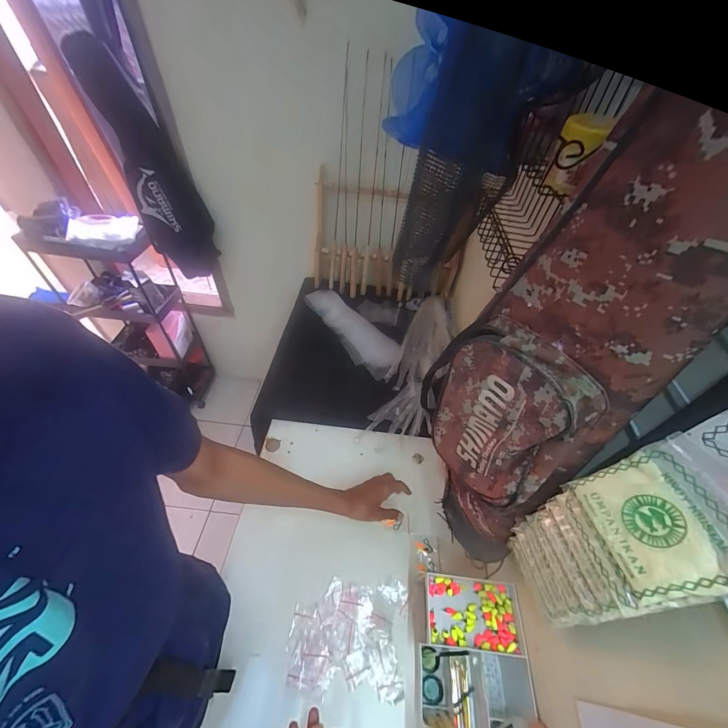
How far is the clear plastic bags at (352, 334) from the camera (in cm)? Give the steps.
Opposite edges: (305, 296), (393, 366)
True span ~ 35.4 cm
Span in the image = sqrt((393 - 305)**2 + (366 - 296)**2) = 112 px
Focal length ~ 310 px
Distance = focal length * true span / span in the image = 310 * 35.4 / 112 = 98.0 cm
